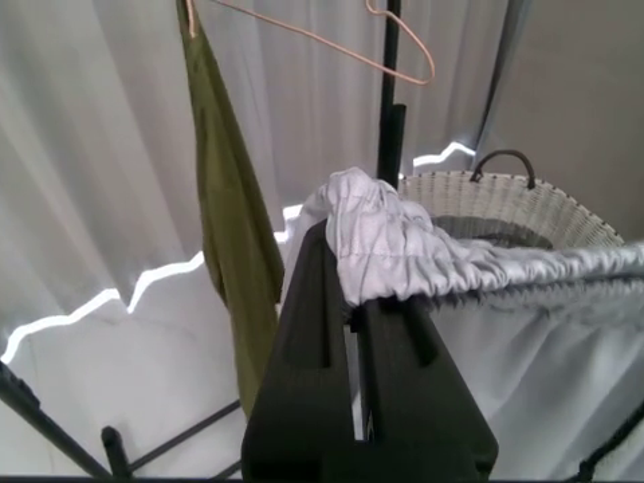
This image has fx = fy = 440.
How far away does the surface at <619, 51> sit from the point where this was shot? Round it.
Around 133 cm.
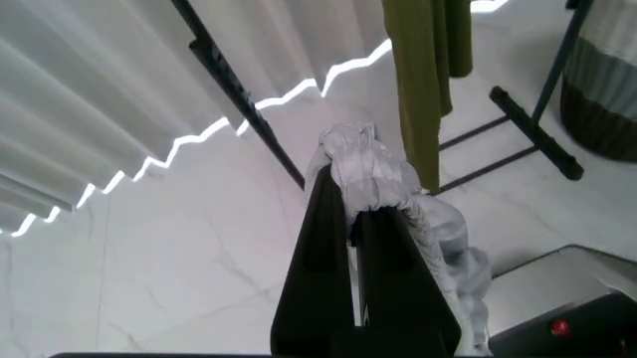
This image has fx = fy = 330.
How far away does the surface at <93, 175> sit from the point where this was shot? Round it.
Around 143 cm.
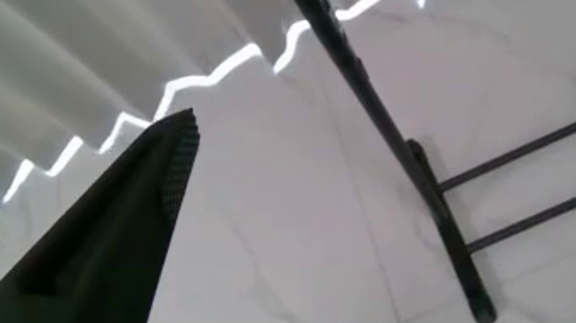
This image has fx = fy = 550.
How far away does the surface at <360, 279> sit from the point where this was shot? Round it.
Around 109 cm.
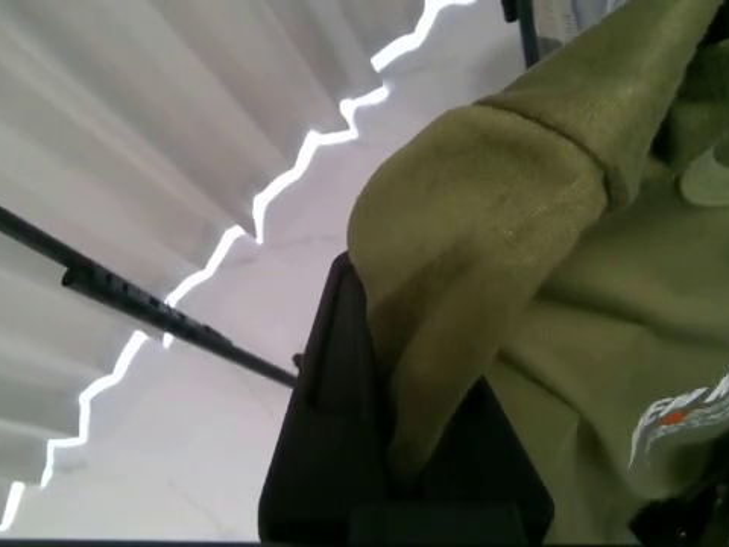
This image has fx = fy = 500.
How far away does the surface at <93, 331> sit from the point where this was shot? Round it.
Around 131 cm.
